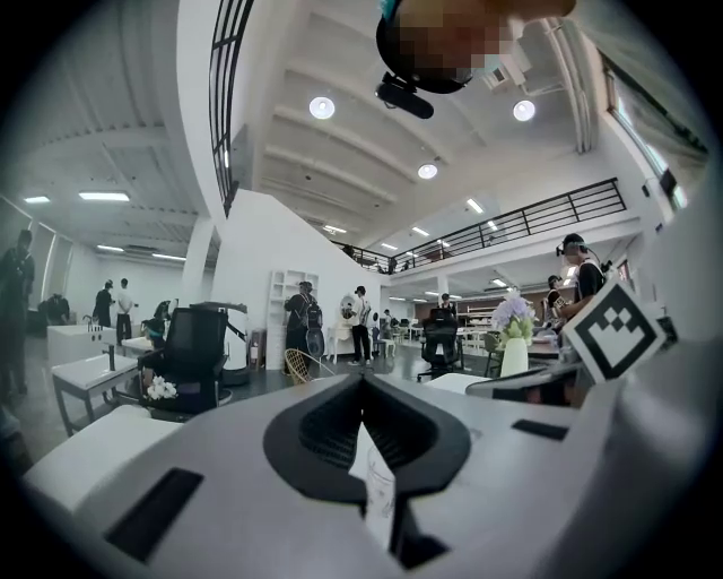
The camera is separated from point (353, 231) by 1027.7cm.
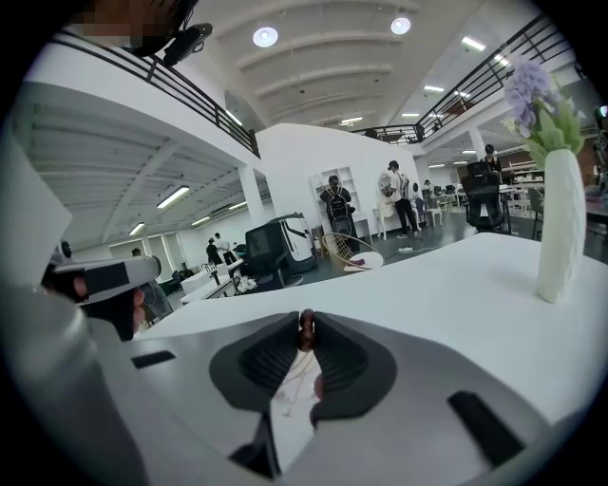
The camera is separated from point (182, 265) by 579.0cm.
